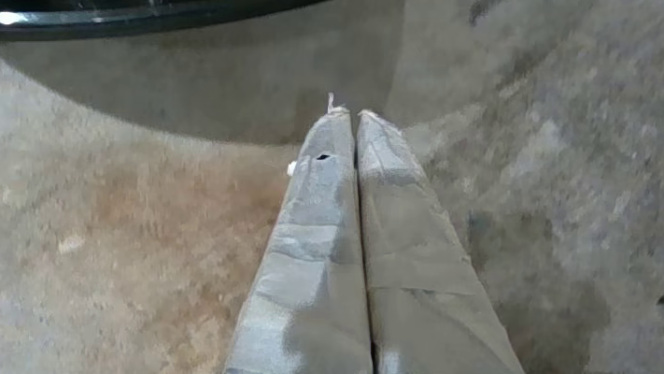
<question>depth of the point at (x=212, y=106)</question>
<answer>approximately 28.4 in</answer>
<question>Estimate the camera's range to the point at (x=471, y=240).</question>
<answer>approximately 28.6 in</answer>
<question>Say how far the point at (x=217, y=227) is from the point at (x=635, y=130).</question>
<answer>approximately 21.5 in</answer>
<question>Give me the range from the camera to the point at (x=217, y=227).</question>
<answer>approximately 26.9 in</answer>
